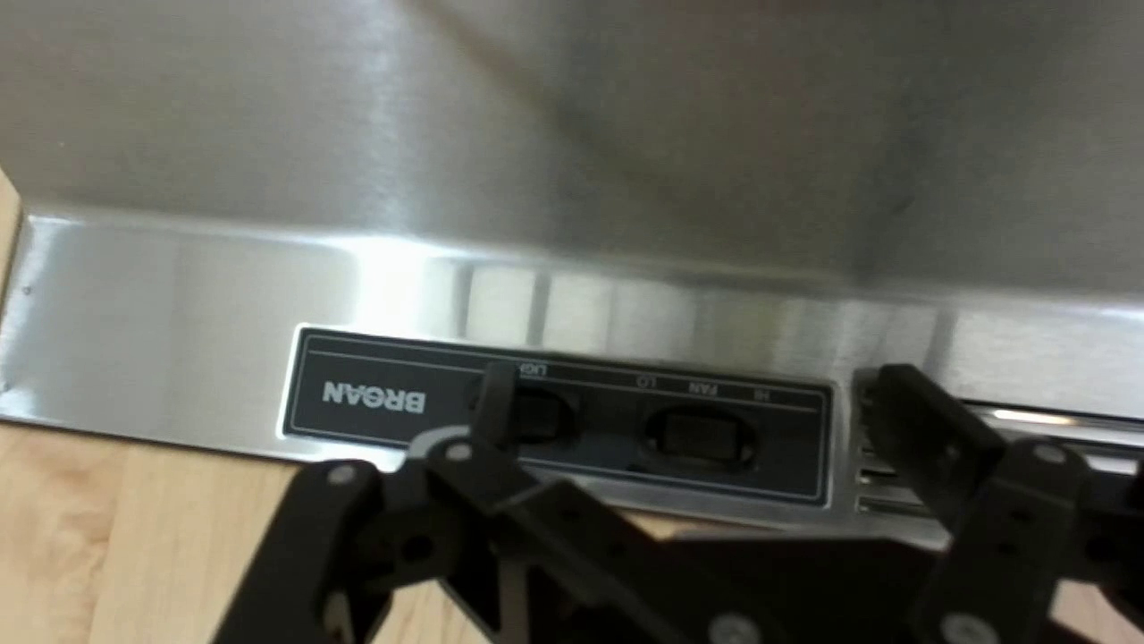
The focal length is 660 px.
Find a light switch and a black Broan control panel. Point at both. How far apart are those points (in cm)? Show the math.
Light switch: at (541, 416), depth ≈ 17.0 cm
Black Broan control panel: at (777, 446), depth ≈ 16.3 cm
Offset across the image ≈ 5.9 cm
Depth offset = 17.0 - 16.3 = 0.7 cm
Distance = √(offset across the image² + depth offset²) = √(5.9² + 0.7²) = 5.9 cm
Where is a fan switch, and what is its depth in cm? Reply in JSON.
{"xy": [702, 438], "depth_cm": 16.1}
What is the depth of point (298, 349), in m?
0.184
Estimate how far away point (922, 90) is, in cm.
11.0
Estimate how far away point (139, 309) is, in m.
0.193
